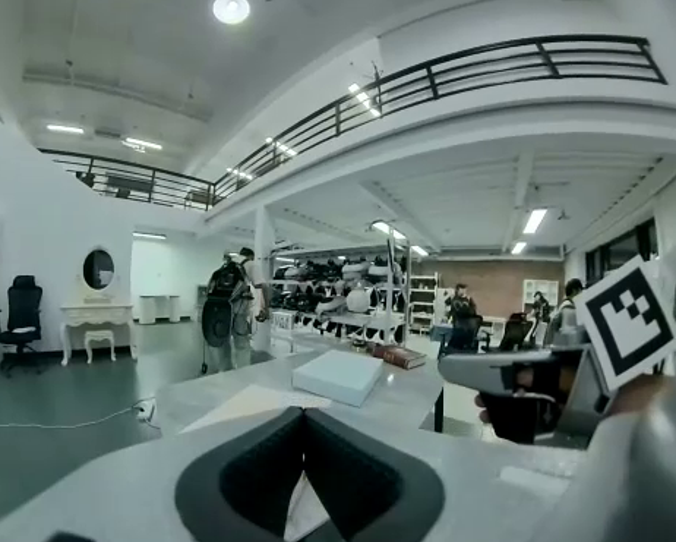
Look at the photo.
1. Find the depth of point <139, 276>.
412.5 cm.
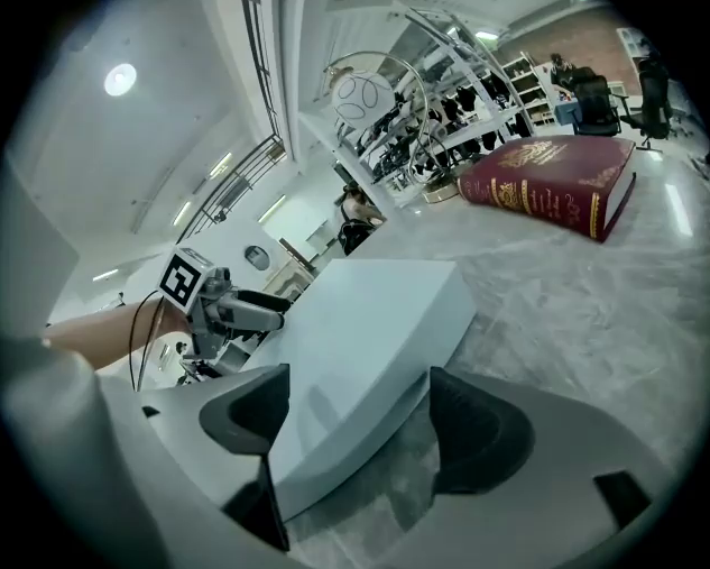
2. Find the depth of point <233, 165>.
562.1 cm.
